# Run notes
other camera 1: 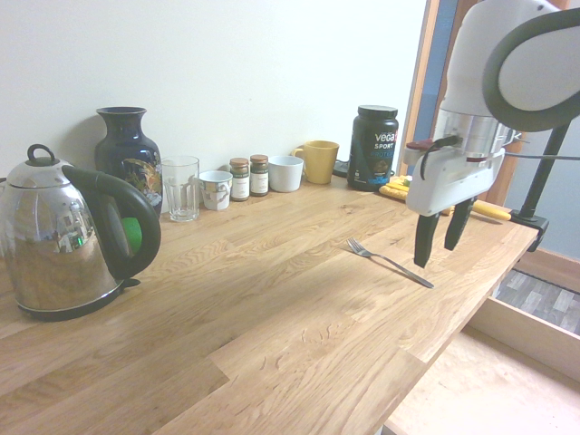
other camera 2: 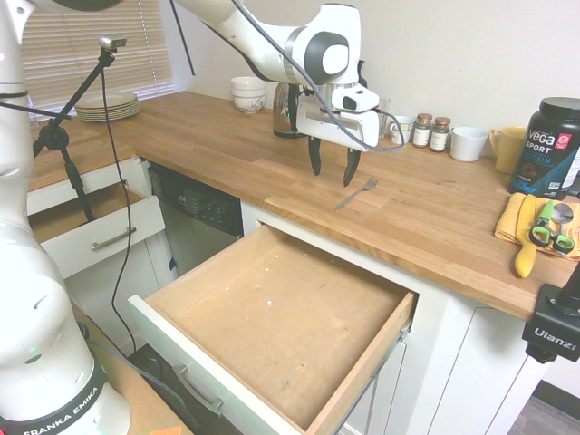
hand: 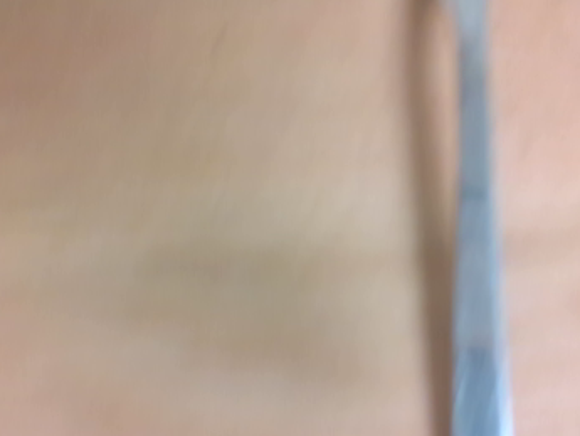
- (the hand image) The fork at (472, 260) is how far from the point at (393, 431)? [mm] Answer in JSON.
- {"answer_mm": 40}
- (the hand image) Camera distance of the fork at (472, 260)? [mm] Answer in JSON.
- {"answer_mm": 219}
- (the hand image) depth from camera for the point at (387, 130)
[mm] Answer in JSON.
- {"answer_mm": 219}
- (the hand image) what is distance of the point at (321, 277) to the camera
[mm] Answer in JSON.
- {"answer_mm": 217}
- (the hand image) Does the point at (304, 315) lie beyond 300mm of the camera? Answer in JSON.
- {"answer": false}
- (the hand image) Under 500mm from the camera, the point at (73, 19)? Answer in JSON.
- {"answer": true}
